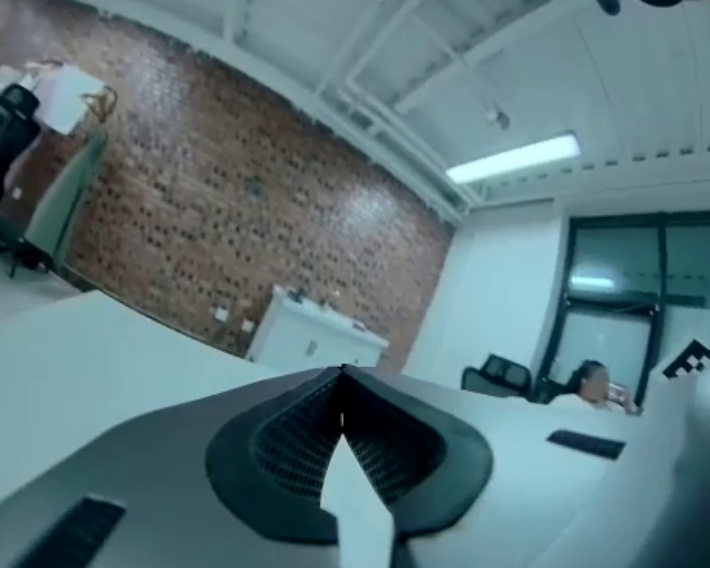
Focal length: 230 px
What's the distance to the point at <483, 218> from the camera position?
265 cm
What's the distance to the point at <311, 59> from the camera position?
163 cm
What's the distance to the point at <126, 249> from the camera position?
137 cm
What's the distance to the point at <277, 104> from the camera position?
173 cm
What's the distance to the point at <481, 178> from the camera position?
246 cm
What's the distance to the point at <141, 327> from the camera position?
32 cm
